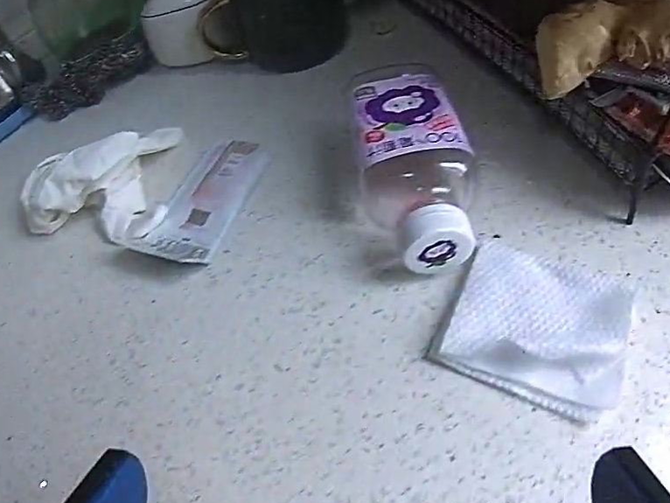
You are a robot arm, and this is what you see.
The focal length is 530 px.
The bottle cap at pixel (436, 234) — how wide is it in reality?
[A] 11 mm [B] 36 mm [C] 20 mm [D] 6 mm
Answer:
[B]
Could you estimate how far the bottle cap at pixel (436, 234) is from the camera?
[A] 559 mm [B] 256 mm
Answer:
[B]
